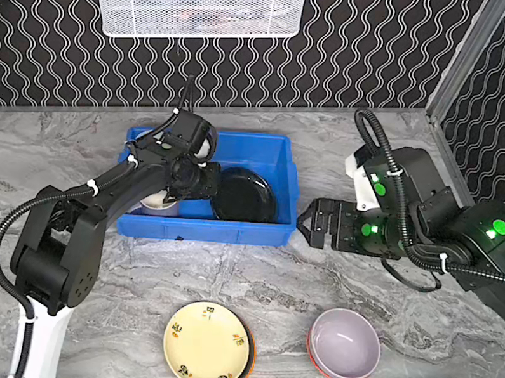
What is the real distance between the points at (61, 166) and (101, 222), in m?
0.595
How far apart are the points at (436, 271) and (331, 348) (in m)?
0.393
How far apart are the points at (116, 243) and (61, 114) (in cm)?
41.3
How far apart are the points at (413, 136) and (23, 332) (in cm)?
100.1
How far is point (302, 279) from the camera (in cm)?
93.8
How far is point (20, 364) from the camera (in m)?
0.605
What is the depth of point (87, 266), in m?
0.571
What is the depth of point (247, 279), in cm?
93.4
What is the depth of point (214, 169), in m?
0.887
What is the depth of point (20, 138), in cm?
116.6
